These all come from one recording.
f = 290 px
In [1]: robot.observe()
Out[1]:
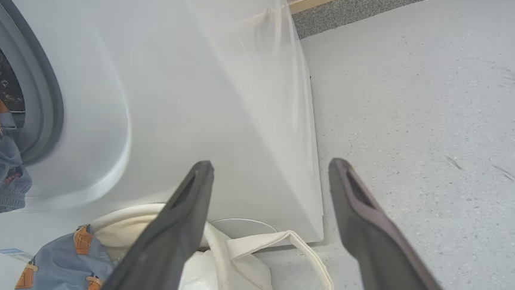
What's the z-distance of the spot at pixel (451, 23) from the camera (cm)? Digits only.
69.0
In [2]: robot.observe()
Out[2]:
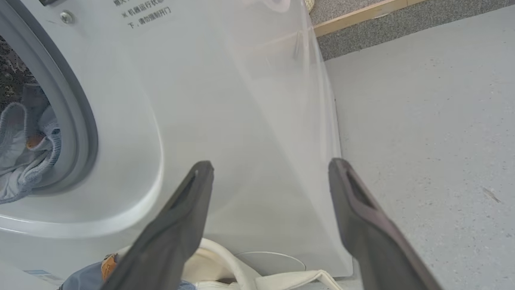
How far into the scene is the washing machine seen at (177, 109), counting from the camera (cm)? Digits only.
22.4
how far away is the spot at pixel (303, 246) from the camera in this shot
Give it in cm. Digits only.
36.9
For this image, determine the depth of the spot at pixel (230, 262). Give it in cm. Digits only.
30.9
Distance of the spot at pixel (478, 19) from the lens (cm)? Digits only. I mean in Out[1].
66.6
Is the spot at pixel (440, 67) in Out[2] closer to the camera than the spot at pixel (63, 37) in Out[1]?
No.
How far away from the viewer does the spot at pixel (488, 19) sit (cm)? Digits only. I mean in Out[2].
71.6
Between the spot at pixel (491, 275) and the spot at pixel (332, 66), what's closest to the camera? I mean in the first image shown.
spot at pixel (491, 275)
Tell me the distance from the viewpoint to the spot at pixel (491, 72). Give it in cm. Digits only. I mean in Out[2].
61.0
